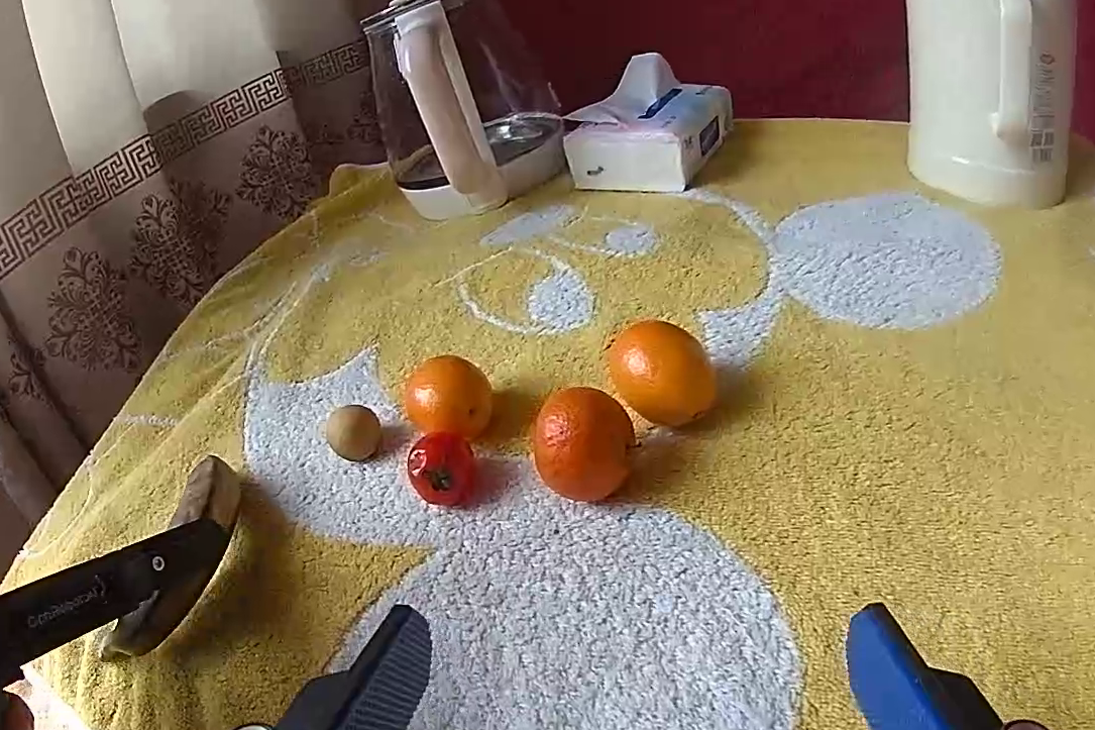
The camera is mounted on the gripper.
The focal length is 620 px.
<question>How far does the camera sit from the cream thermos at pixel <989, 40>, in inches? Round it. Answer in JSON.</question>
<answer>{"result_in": 11}</answer>
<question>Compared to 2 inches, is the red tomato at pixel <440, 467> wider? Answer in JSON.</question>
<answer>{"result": false}</answer>
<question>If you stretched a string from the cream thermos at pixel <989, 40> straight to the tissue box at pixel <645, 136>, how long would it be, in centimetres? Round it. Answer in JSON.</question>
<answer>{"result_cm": 24}</answer>
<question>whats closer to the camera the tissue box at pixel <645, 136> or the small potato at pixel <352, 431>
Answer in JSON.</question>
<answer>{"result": "small potato"}</answer>
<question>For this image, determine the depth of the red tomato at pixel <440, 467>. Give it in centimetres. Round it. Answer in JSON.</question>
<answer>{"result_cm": 22}</answer>
